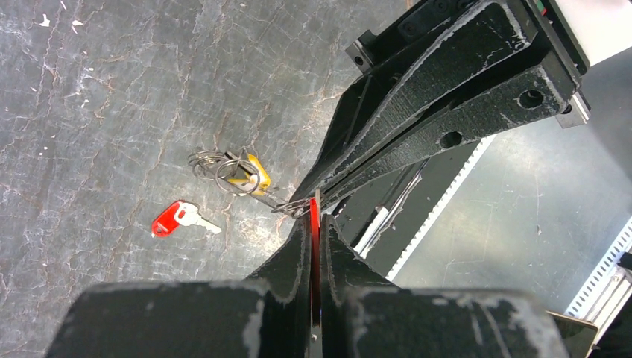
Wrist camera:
From where this photo was taken, how far away is the loose red key at (171, 218)? -> 0.355 meters
How far into the scene is the yellow-headed key at (251, 172), counting from the camera? -> 0.372 meters
whats closer to the camera the surface at (510, 148) or the surface at (89, 160) -> the surface at (89, 160)
In terms of distance to the camera, which is greater: the surface at (567, 324) or the surface at (489, 147)? -> the surface at (567, 324)
Estimate how far from the lens the surface at (124, 145) is. -> 0.333 meters
how far apart the loose red key at (171, 218) and the yellow-headed key at (251, 172) -> 0.101 meters
Identify whichever of the surface at (572, 253) and the surface at (169, 16) lies farther from the camera. -> the surface at (572, 253)
Can you estimate how far the surface at (489, 147) is from the surface at (89, 160)? -> 0.496 meters
